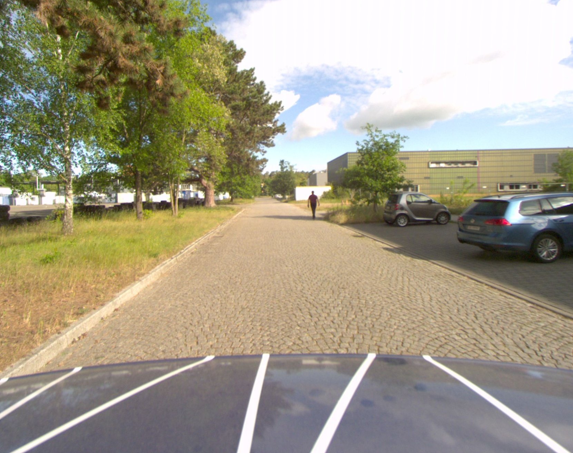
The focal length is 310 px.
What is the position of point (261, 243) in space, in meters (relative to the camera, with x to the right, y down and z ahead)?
(-0.93, 0.55, 10.95)

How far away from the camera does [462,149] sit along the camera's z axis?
7074 cm

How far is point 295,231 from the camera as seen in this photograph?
1398cm

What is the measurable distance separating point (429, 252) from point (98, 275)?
27.1 feet

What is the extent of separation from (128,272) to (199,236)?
596cm

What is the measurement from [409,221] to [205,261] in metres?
10.1

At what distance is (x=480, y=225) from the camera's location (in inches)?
294

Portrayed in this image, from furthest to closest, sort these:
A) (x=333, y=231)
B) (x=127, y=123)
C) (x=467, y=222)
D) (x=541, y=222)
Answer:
(x=127, y=123) > (x=333, y=231) > (x=467, y=222) > (x=541, y=222)

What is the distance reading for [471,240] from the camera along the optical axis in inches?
304

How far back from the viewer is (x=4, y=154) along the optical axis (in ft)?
30.5

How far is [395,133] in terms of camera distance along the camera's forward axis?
17166 millimetres

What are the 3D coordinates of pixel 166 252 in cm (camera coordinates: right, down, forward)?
(-323, 67, 826)

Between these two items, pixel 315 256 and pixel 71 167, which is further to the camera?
pixel 71 167

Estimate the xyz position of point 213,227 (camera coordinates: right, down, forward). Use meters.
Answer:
(-3.60, 0.01, 15.03)

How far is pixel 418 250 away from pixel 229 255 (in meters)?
5.60

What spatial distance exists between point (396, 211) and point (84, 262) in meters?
12.2

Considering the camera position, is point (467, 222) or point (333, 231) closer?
point (467, 222)

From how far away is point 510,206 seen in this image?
23.6 ft

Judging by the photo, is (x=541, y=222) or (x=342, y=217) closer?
(x=541, y=222)

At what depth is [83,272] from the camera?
5.48 m

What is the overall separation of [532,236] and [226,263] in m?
6.71

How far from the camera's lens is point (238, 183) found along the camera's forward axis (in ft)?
172

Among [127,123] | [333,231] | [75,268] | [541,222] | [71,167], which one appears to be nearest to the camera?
[75,268]
